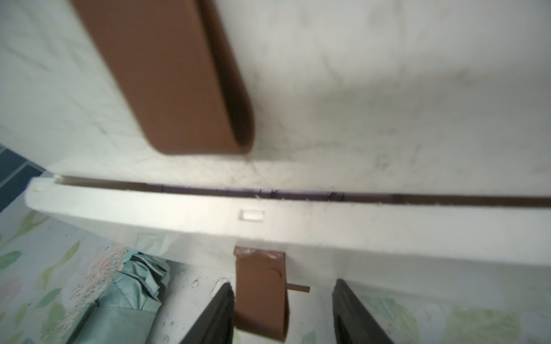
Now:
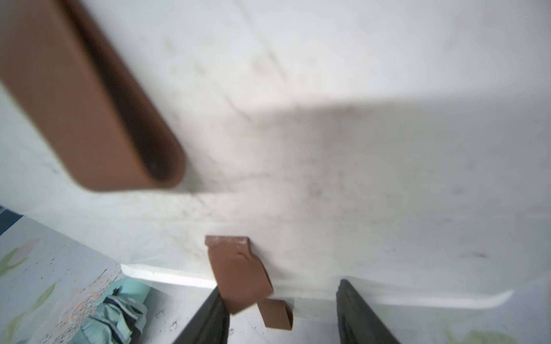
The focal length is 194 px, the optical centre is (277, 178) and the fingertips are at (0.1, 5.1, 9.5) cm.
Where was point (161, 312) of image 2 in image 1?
[182, 271]
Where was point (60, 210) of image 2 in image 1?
[99, 172]
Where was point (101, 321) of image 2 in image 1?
[131, 276]
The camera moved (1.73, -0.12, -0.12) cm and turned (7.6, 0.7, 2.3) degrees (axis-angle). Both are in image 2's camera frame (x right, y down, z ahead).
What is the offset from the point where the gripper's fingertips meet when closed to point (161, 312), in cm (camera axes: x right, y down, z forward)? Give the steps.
In image 1: (182, 271)
Lens distortion: small
Corrected for the turn = (182, 271) rotated by (-7.6, -0.7, -2.3) degrees = (176, 310)
Disparity in x = 176 − 161 = 15 px
Pixels from centre = 176 − 277 = -101 px
Depth = (focal length × move right − pixels from centre × move ahead) ÷ disparity = (194 × 1.73 − (-101) × (-0.12)) ÷ 15 = (335.62 − 12.12) ÷ 15 = 323.5 ÷ 15 = 21.6 cm
Right of the camera ≈ -13.1 cm
Down from the camera ≈ 14.0 cm
From the fingertips = (right, down, depth) − fingertips = (-13.1, 14.0, 21.6) − (0.1, 5.1, 9.5) = (-13.2, 8.9, 12.1) cm
Between the fingers? no
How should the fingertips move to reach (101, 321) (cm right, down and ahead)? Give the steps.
In image 1: (131, 276)
Lens distortion: small
Corrected for the turn = (131, 276) rotated by (-7.6, -0.7, -2.3) degrees = (120, 319)
Disparity in x = 120 − 101 = 19 px
Pixels from centre = 120 − 277 = -157 px
Depth = (focal length × move right − pixels from centre × move ahead) ÷ disparity = (194 × 1.73 − (-157) × (-0.12)) ÷ 19 = (335.62 − 18.84) ÷ 19 = 316.78 ÷ 19 = 16.7 cm
Right of the camera ≈ -15.3 cm
Down from the camera ≈ 11.5 cm
From the fingertips = (right, down, depth) − fingertips = (-15.3, 11.5, 16.7) − (0.1, 5.1, 9.5) = (-15.4, 6.4, 7.2) cm
Between the fingers? no
